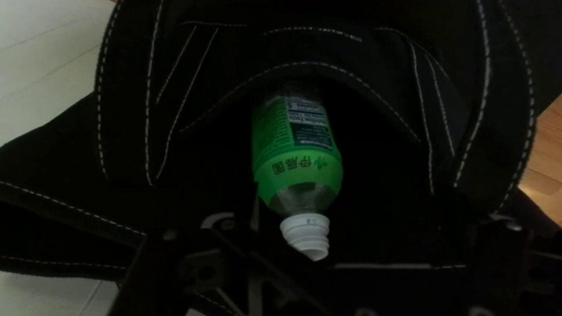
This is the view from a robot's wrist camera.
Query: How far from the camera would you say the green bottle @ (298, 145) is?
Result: 21 cm
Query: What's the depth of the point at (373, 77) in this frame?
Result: 22 cm
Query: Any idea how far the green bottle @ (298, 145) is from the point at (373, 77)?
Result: 7 cm
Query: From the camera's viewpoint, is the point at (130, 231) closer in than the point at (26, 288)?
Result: yes
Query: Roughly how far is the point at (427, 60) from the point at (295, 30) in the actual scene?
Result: 16 cm
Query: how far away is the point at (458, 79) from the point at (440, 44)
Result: 5 cm
